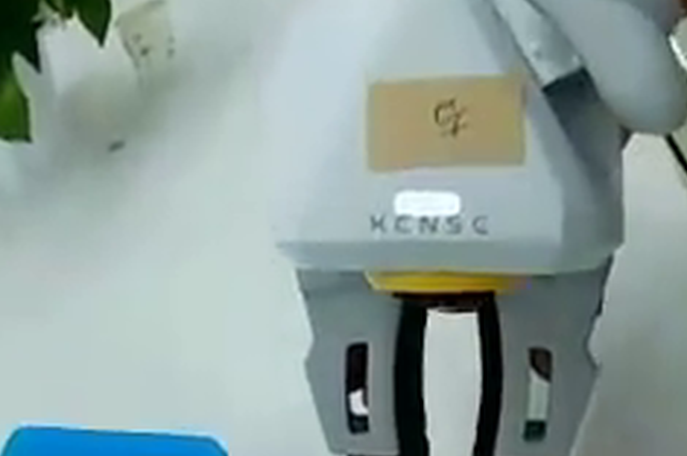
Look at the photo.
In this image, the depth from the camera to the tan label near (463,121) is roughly 11.7 centimeters.
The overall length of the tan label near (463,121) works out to 3.1 centimeters.
